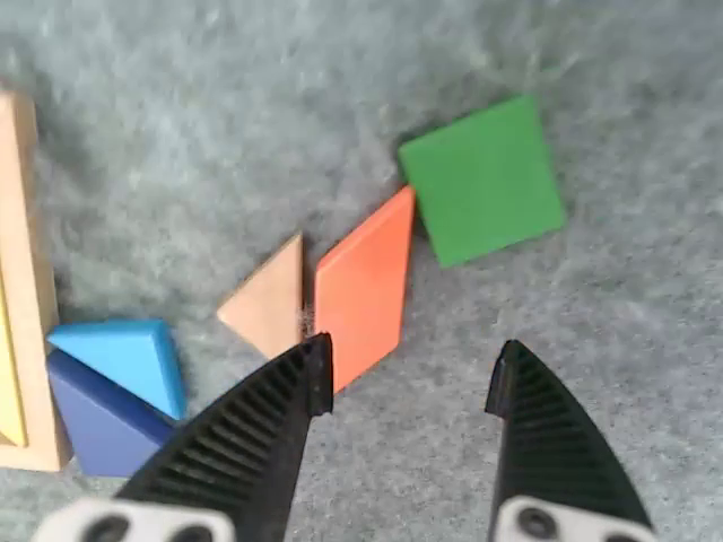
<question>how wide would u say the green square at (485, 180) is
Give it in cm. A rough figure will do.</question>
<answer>4 cm</answer>
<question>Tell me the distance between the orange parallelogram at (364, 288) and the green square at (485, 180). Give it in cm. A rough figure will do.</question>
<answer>4 cm</answer>
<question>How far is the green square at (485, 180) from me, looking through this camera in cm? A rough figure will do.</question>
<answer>14 cm</answer>
